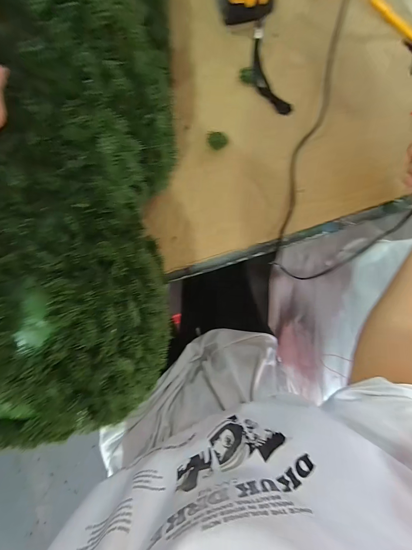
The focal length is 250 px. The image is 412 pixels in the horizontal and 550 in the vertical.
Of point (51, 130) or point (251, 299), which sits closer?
point (51, 130)

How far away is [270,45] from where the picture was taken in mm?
371

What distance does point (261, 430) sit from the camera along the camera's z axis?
1.028ft

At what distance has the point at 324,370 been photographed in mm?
593

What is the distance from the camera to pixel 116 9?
0.183 m

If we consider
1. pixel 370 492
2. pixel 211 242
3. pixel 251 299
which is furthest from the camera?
pixel 251 299

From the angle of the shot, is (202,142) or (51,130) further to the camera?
(202,142)

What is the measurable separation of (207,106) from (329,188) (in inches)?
8.37

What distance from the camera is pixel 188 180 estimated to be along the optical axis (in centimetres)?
35.3

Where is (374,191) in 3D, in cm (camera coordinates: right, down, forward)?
(24.7, -12.2, 37.3)

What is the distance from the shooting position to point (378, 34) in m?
0.374

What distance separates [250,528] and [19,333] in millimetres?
235

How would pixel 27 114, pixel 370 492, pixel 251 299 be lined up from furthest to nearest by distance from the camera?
pixel 251 299, pixel 370 492, pixel 27 114

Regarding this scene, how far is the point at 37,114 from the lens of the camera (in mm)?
167

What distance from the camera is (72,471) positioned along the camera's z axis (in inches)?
42.84

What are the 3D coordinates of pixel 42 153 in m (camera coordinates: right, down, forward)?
(-0.113, -0.084, 0.175)

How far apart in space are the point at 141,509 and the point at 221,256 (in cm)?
30.7

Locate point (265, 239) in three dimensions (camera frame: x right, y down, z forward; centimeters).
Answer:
(8.2, -4.9, 35.2)

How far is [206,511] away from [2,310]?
242 millimetres

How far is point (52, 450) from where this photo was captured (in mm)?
1096

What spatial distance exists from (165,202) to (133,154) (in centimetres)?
11.8

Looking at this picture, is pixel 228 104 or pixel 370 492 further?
pixel 228 104

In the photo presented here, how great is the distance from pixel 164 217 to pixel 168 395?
0.302 metres
